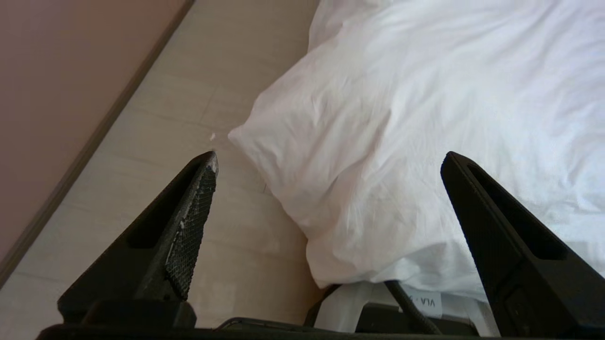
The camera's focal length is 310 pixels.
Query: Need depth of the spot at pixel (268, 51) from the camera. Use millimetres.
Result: around 1386 millimetres
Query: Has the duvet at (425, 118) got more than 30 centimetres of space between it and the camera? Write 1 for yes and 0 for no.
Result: 1
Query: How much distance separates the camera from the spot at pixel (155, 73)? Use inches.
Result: around 46.7 inches
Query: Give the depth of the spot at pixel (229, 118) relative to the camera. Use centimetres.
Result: around 115.0 centimetres
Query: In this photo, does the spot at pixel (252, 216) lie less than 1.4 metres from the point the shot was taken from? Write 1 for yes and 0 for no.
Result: 1
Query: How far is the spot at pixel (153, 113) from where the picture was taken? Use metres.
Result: around 1.097 metres
